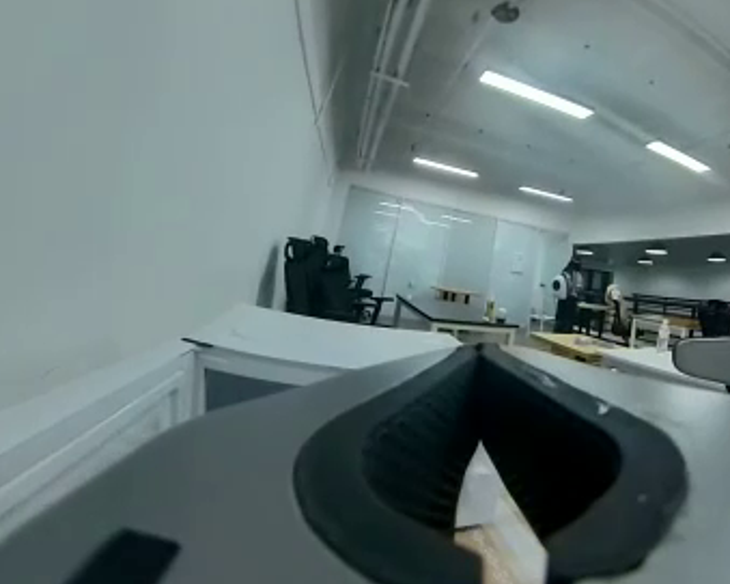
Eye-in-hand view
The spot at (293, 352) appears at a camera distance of 18.6 inches.
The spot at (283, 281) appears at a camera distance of 122.8 inches.
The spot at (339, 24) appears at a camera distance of 81.3 inches.
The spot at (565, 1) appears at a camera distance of 65.1 inches.
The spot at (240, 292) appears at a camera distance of 73.7 inches.
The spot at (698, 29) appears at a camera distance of 43.1 inches.
